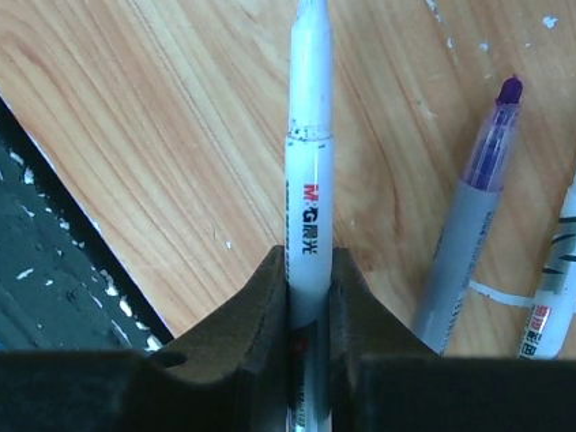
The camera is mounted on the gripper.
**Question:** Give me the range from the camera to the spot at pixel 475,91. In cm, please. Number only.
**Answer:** 12.0

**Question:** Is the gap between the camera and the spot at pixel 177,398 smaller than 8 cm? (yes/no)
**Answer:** yes

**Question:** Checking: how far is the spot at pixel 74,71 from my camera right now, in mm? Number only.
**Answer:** 146

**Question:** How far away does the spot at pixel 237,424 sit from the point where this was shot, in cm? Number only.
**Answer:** 6.3

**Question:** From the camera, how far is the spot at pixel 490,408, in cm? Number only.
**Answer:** 3.2

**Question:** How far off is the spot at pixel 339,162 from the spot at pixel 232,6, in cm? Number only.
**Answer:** 4.7

